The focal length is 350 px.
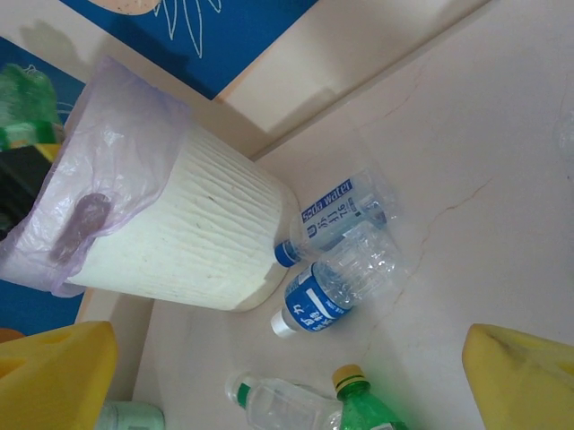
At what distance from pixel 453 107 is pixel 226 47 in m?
0.33

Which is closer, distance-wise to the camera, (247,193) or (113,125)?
(113,125)

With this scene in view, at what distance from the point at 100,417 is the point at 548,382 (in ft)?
2.06

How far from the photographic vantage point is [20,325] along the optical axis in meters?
0.65

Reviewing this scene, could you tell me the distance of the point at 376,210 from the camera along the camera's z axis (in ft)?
1.19

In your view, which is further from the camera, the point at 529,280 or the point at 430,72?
the point at 430,72

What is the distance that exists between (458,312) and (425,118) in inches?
8.88

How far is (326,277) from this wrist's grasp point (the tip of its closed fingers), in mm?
261

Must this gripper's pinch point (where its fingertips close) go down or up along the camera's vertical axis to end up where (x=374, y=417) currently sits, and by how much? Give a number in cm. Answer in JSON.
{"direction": "down", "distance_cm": 12.8}

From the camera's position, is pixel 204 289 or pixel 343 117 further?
pixel 343 117

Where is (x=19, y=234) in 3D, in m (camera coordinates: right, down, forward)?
(-0.232, 0.017, 0.304)

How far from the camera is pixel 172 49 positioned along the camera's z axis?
0.52 meters

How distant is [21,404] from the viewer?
0.06m

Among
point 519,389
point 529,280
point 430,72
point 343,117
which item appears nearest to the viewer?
point 519,389

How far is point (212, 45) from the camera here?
51.0cm

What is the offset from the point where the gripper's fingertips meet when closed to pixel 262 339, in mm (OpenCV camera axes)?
(-32, 135, 380)

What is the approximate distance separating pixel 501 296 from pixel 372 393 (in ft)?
0.48

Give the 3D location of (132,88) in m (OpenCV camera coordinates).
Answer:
(-0.152, -0.126, 0.348)

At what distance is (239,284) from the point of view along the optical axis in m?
0.45

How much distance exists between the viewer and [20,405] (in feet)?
0.21

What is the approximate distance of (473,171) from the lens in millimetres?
343

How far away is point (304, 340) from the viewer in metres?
0.42

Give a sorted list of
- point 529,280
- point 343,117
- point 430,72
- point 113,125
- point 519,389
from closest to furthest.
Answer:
point 519,389, point 529,280, point 113,125, point 430,72, point 343,117

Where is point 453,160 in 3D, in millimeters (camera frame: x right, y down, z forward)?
(174, -56, 363)

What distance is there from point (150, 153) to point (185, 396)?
0.41 meters

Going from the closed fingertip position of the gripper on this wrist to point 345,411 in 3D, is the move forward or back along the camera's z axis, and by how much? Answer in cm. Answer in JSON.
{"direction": "forward", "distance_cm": 20.9}

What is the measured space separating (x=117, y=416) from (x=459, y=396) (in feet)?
1.63
